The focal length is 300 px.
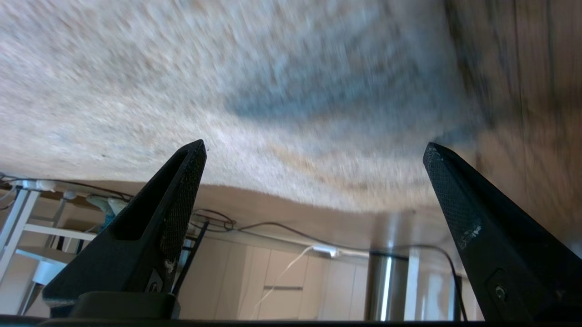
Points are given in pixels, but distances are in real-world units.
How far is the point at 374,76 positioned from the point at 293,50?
0.031 metres

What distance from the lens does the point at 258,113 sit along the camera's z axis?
0.476ft

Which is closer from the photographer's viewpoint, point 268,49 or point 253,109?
point 268,49

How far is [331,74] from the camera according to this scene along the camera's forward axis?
111 millimetres

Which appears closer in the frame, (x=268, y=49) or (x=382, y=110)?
(x=268, y=49)

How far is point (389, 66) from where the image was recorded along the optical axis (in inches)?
4.03

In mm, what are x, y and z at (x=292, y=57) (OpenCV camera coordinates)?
(0, -40, 104)

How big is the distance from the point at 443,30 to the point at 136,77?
0.400 feet

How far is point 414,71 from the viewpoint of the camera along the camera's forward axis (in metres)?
0.102

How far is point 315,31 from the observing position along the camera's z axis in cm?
9.2

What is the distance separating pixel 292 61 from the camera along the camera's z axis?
107mm

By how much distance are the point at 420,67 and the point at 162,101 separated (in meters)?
0.120

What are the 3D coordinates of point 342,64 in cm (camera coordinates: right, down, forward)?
(1.8, -3.7, 10.5)

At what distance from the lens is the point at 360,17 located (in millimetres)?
84

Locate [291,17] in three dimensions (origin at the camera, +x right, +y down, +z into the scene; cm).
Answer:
(0.0, -4.6, 8.8)

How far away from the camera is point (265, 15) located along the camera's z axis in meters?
0.089

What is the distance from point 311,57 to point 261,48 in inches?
0.69

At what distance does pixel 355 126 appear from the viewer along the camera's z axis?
143mm
